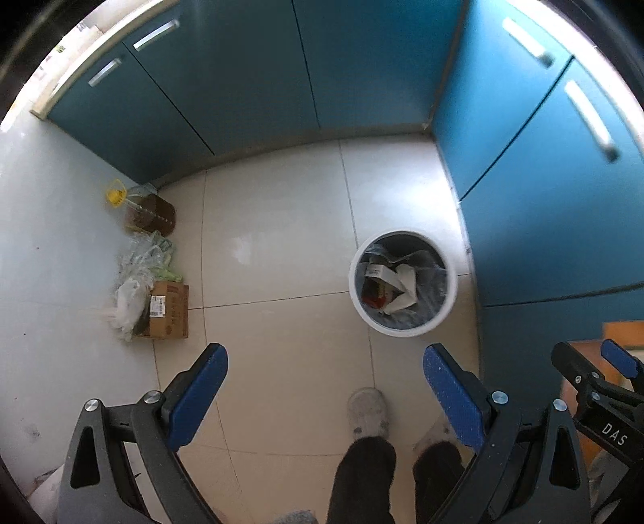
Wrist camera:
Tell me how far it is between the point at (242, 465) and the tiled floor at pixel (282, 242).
about 86.9 cm
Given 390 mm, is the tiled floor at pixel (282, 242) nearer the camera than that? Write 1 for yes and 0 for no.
0
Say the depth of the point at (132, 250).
about 68.5 cm
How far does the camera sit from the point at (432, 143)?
about 80.6 cm
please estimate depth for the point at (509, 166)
about 37.4 cm
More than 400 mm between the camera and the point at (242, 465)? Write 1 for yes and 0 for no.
1
